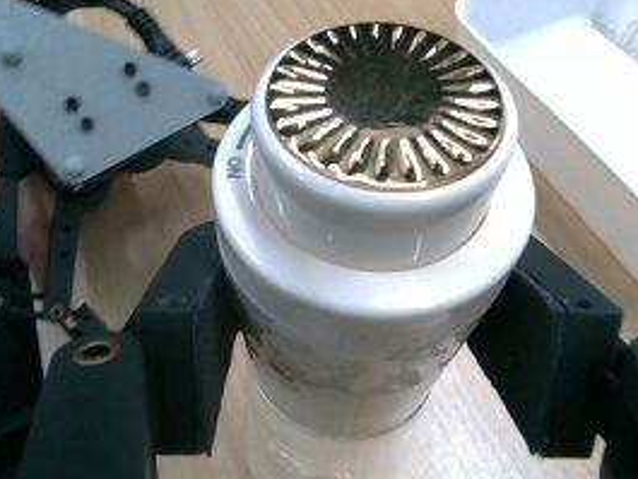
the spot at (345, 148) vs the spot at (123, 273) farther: The spot at (123, 273).
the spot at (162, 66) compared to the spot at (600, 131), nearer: The spot at (162, 66).
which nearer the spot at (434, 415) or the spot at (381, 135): The spot at (381, 135).
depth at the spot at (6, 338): 310 millimetres.
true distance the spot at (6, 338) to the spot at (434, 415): 252 millimetres.
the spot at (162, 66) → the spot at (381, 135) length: 129 millimetres.
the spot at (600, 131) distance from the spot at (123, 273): 284 millimetres.
